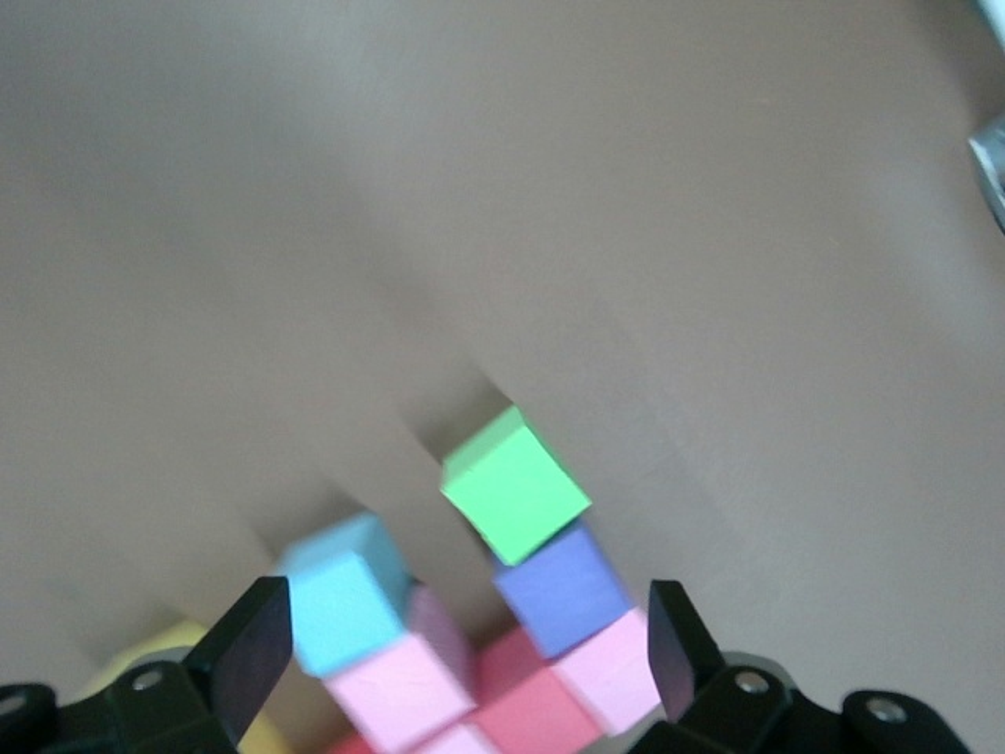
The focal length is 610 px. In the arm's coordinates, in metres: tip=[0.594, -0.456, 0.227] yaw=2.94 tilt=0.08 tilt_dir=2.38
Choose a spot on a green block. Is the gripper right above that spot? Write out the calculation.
Green block: at (515, 483)
Spot straight below the gripper: (467, 447)
Offset right in the picture ≈ 0.026 m
Offset up in the picture ≈ -0.013 m
Picture right, in the arm's axes = (cos(yaw), sin(yaw)) = (cos(2.94), sin(2.94)) = (-0.980, 0.200)
Picture up, in the arm's axes = (-sin(yaw), cos(yaw)) = (-0.200, -0.980)
Move = offset right · picture right + offset up · picture up = 0.026 · (-0.980, 0.200) + (-0.013) · (-0.200, -0.980) = (-0.023, 0.018) m
Goal = tip + move = (0.594, -0.456) + (-0.023, 0.018) = (0.571, -0.438) m
Length of the move = √((-0.023)² + 0.018²) = 0.029 m
Lined up (within 0.02 m)? 0.029 ≥ 0.02, so no
